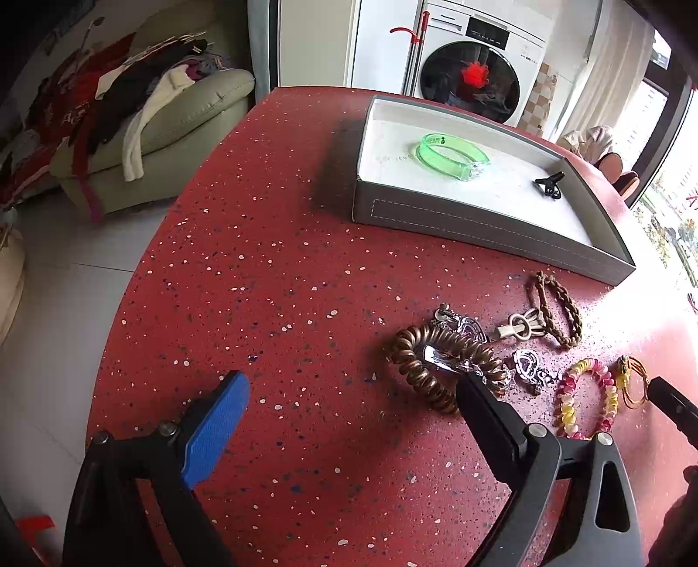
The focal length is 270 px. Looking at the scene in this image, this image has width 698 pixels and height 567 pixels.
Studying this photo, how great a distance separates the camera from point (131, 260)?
78.2 centimetres

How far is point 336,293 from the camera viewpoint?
0.492ft

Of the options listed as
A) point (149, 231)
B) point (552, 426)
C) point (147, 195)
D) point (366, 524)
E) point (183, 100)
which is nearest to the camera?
point (366, 524)

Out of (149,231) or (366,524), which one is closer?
(366,524)

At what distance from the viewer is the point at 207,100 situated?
0.543 meters

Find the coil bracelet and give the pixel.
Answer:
(436, 362)

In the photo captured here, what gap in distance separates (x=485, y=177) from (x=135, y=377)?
1.082ft

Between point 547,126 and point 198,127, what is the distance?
1.605 metres

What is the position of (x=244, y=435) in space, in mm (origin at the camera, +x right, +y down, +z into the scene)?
(-50, 64, 108)

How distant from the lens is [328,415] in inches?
4.57

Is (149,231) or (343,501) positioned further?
(149,231)

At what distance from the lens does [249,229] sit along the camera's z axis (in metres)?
0.173

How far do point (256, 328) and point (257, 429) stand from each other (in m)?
0.053

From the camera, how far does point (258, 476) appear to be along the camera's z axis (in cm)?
9.8

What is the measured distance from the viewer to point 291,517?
8.9 cm

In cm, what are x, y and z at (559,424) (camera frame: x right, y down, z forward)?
(12.7, 7.7, 11.5)

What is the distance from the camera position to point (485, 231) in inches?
6.45

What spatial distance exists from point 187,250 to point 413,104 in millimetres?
292
